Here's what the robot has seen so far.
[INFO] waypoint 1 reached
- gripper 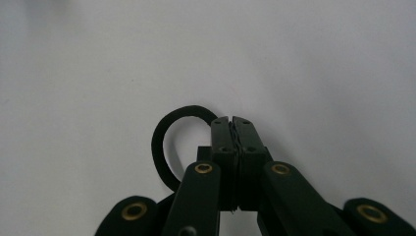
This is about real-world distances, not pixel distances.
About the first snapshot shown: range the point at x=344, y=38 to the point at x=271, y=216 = 115 millimeters.
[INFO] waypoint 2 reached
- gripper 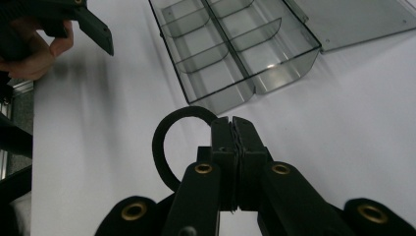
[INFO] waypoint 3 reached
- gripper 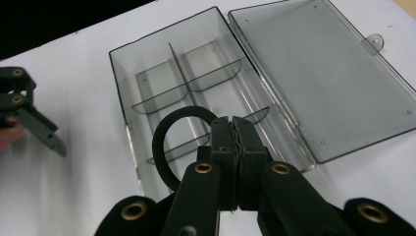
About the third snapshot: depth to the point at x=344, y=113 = 202 millimeters.
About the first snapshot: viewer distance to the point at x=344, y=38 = 125 millimeters.
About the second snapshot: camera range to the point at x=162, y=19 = 286 millimeters.
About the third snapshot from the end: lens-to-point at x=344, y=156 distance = 106 millimeters.
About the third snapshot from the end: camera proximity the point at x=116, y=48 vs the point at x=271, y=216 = The point at x=271, y=216.
